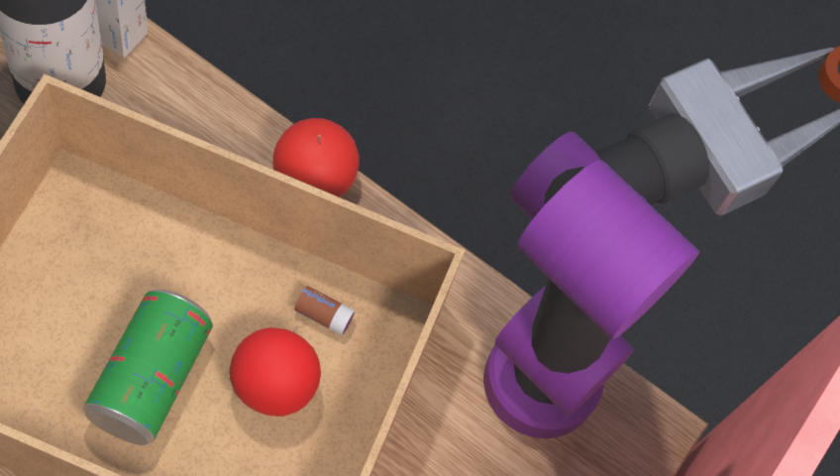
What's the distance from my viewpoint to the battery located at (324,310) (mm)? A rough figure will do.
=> 1177 millimetres
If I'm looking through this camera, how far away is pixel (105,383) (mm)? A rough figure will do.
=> 1085 millimetres
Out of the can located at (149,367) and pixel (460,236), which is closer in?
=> the can located at (149,367)
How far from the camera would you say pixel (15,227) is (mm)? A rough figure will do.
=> 1198 millimetres
